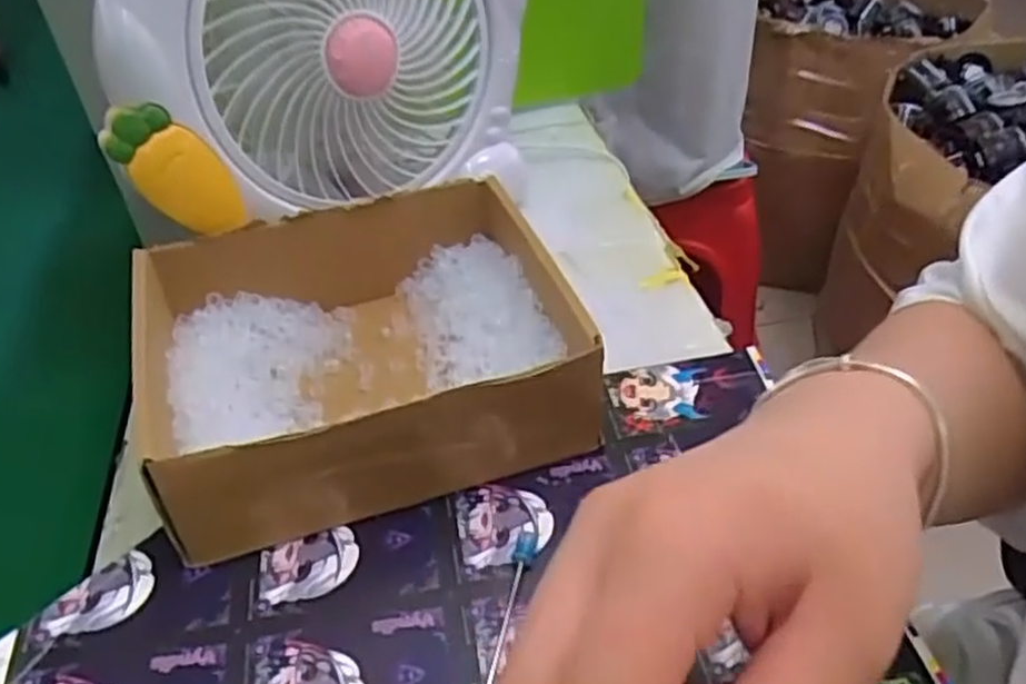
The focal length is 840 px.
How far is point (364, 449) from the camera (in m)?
0.40
